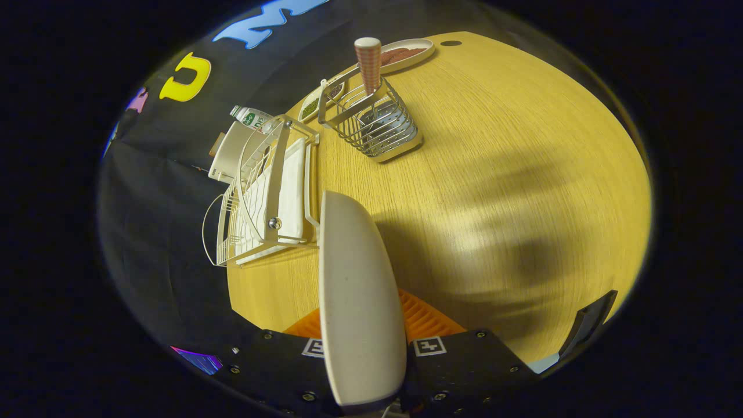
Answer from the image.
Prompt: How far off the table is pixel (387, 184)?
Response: 0.0 cm

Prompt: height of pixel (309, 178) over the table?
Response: 1.9 cm

